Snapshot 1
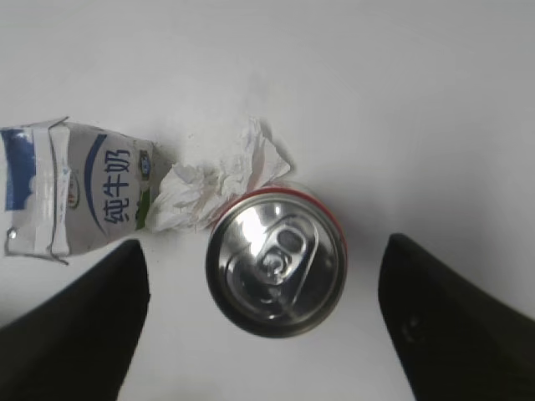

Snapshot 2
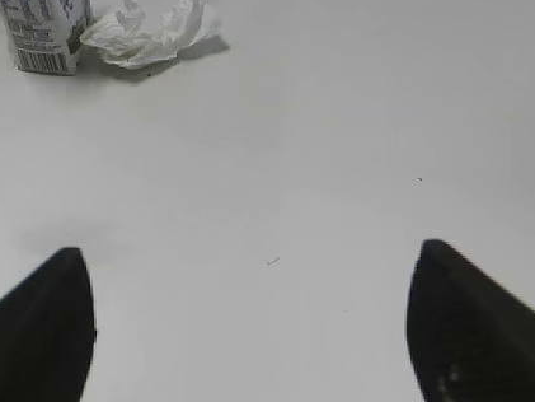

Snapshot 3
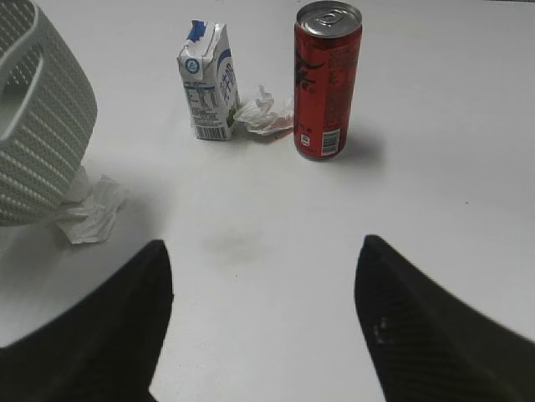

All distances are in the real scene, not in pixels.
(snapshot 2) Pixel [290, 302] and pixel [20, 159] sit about 18.7 cm from each other.
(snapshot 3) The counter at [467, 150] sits 42.5 cm from the camera.
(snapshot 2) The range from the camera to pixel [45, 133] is 39.8 cm.
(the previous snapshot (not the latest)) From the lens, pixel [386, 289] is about 36.1 cm away.
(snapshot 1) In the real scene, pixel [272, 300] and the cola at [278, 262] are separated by 1.5 cm, point to point.
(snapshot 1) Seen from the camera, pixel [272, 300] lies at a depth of 15.6 cm.
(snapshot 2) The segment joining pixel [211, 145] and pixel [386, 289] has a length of 14.3 cm.
